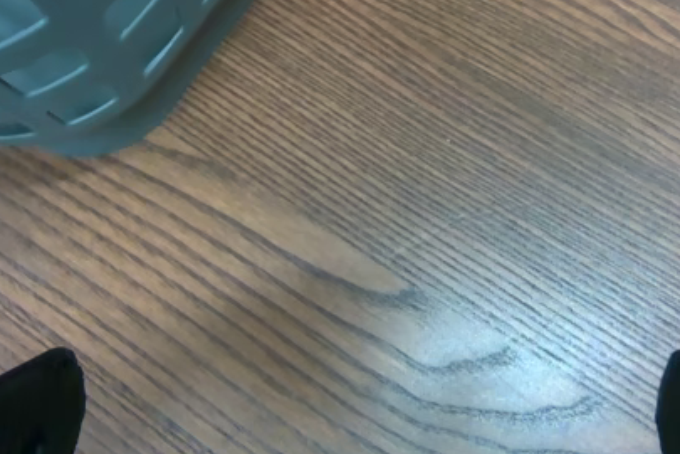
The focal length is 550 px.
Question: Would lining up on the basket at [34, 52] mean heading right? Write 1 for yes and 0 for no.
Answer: 0

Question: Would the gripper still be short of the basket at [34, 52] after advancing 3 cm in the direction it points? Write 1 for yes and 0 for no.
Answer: 1

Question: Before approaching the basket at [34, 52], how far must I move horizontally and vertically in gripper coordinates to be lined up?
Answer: left: 7.6 cm; up: 4.5 cm

